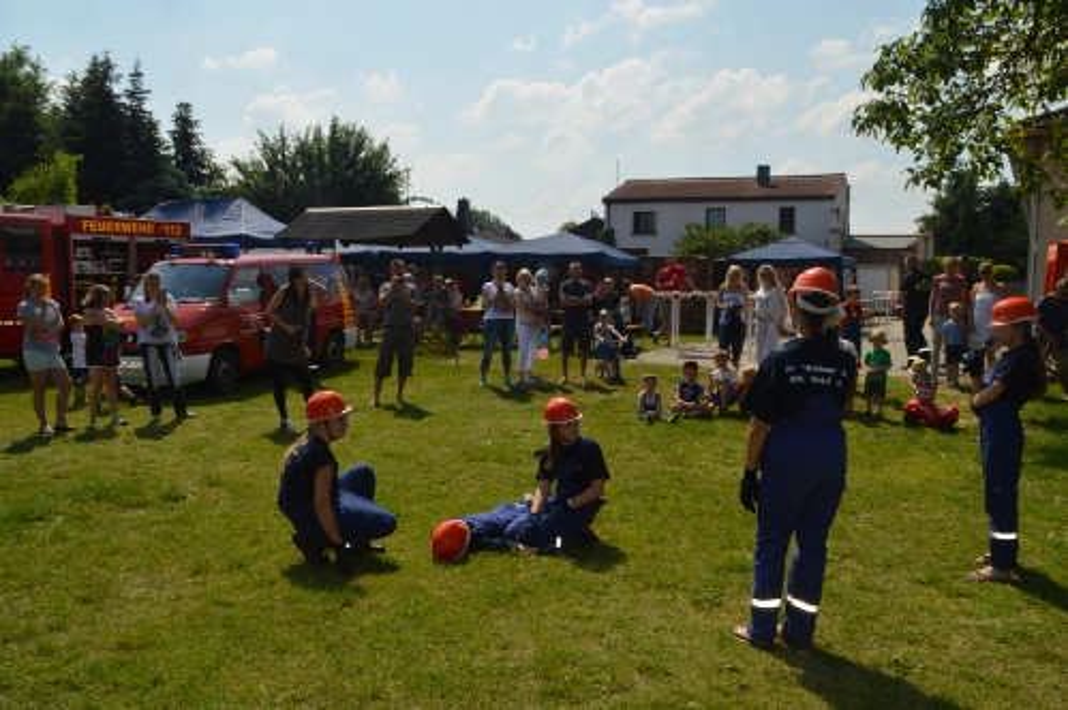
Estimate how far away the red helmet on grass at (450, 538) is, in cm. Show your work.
Edge pixels: (450, 519), (450, 562)
Physical size: about 28.8 cm
Size in pixels = 562 - 519 = 43 px
Focal length: about 950 px
Distance = focal length * physical size / size in pixels = 950 * 28.8 / 43 = 636.3 cm
